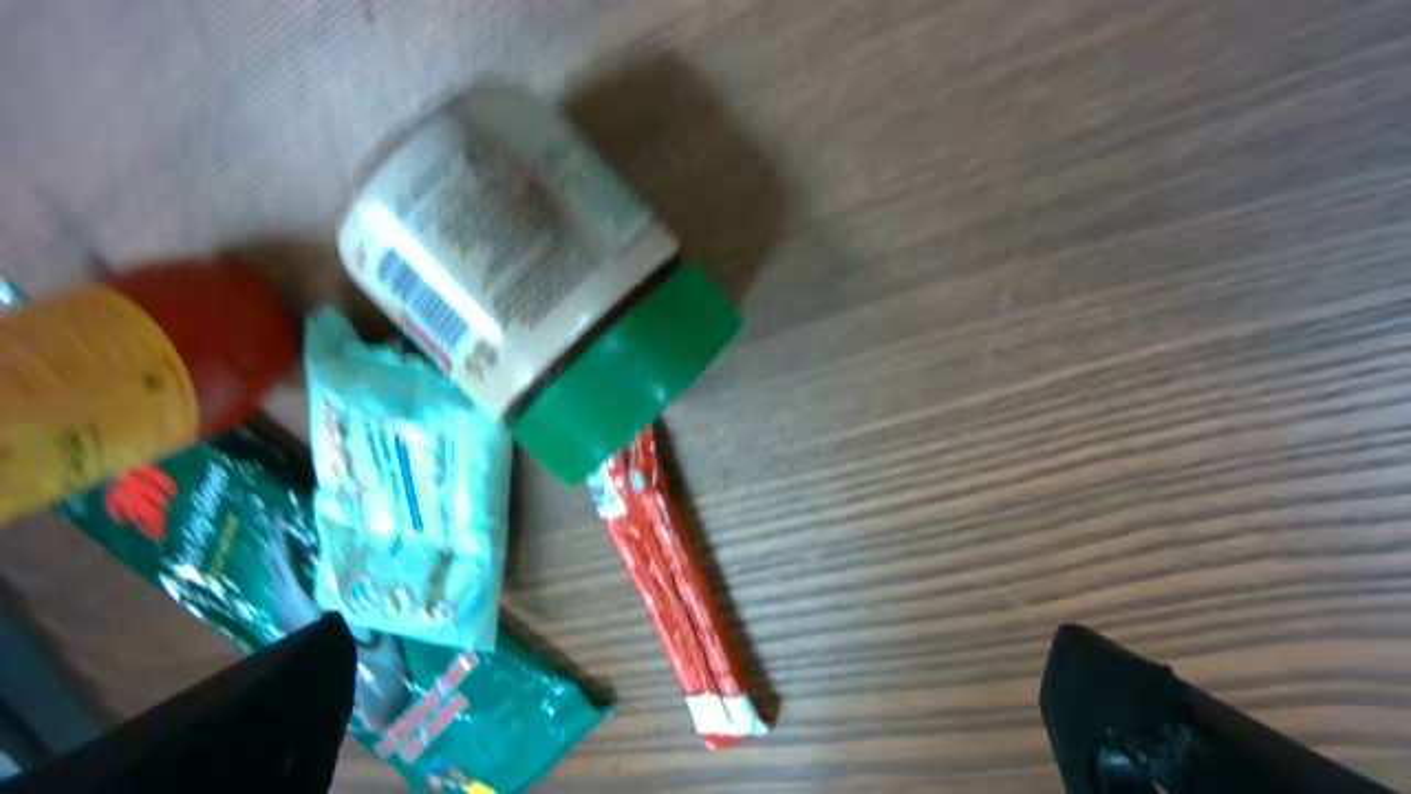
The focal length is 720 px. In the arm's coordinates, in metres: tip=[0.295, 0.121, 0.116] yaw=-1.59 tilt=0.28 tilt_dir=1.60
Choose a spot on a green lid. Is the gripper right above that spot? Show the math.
Green lid: at (653, 351)
Spot straight below the gripper: (826, 332)
Gap right in the picture: about -0.033 m
Gap up in the picture: about 0.011 m, after correcting for the viewing angle (in raw pixels, the point is below the landing spot)
Picture right, in the arm's axes = (cos(yaw), sin(yaw)) = (cos(-1.59), sin(-1.59)) = (-0.019, -1.000)
Picture up, in the arm's axes = (-sin(yaw), cos(yaw)) = (1.000, -0.019)
Move = gap right * picture right + gap up * picture up = -0.033 * (-0.019, -1.000) + 0.011 * (1.000, -0.019) = (0.012, 0.033) m
Goal = tip + move = (0.295, 0.121) + (0.012, 0.033) = (0.307, 0.154) m
Distance to move = sqrt(0.012^2 + 0.033^2) = 0.035 m
Lined up (within 0.02 m)? 0.035 >= 0.02, so no
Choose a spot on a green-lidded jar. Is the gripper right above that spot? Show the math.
Green-lidded jar: at (508, 250)
Spot straight below the gripper: (826, 332)
Gap right in the picture: about -0.064 m
Gap up in the picture: about 0.034 m
Picture right, in the arm's axes = (cos(yaw), sin(yaw)) = (cos(-1.59), sin(-1.59)) = (-0.019, -1.000)
Picture up, in the arm's axes = (-sin(yaw), cos(yaw)) = (1.000, -0.019)
Move = gap right * picture right + gap up * picture up = -0.064 * (-0.019, -1.000) + 0.034 * (1.000, -0.019) = (0.035, 0.063) m
Goal = tip + move = (0.295, 0.121) + (0.035, 0.063) = (0.330, 0.184) m
Distance to move = sqrt(0.035^2 + 0.063^2) = 0.072 m
Lined up (within 0.02 m)? 0.072 >= 0.02, so no
